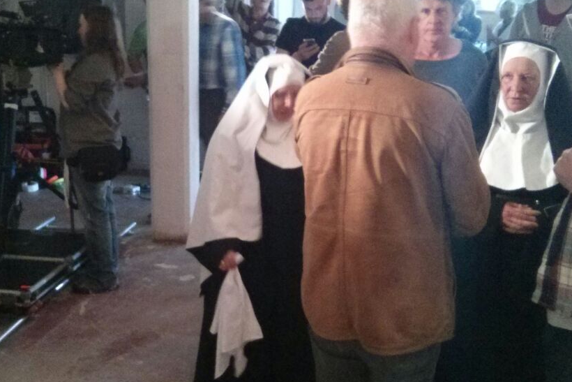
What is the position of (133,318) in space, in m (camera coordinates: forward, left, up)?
(3.75, 0.78, -0.65)

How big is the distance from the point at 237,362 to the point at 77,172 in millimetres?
1779

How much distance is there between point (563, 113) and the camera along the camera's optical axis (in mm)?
2181

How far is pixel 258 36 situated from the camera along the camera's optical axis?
19.5ft

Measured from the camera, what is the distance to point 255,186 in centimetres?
241

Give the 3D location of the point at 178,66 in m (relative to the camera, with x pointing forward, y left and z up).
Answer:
(4.69, 0.69, 0.79)

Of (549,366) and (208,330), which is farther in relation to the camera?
(208,330)

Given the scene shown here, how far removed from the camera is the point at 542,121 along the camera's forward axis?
7.25 feet

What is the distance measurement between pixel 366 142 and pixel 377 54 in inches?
8.3

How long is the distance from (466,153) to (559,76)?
628 mm

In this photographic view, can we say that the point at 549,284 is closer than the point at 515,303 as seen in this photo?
Yes

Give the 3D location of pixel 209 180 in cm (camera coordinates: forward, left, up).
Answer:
(242, 25, 3)

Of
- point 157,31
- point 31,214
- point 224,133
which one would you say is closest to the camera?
point 224,133

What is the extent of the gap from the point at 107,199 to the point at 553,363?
105 inches

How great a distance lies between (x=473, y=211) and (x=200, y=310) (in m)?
2.32

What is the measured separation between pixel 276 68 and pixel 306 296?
82cm

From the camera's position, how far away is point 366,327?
179cm

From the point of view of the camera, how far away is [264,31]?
5.95 meters

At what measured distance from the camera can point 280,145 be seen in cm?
240

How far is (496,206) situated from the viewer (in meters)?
2.26

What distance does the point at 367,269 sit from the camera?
1758 millimetres

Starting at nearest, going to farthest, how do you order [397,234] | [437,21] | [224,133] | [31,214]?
[397,234] < [224,133] < [437,21] < [31,214]

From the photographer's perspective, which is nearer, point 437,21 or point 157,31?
point 437,21
